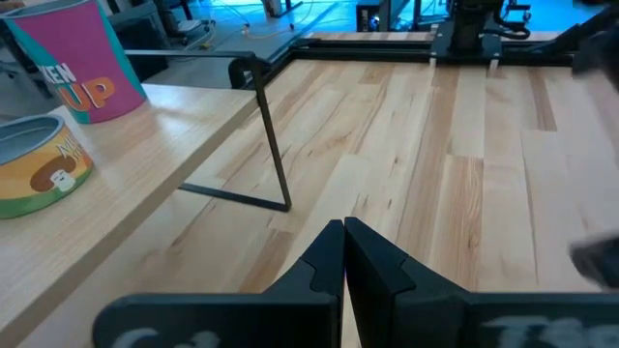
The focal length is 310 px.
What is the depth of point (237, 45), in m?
3.48
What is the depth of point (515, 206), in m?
0.33
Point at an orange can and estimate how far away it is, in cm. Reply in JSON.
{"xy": [39, 169], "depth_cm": 17.4}
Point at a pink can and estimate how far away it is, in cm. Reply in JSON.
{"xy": [81, 63], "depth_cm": 23.4}
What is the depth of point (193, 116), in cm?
24.9
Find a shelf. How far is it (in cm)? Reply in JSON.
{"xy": [145, 154], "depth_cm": 21.4}
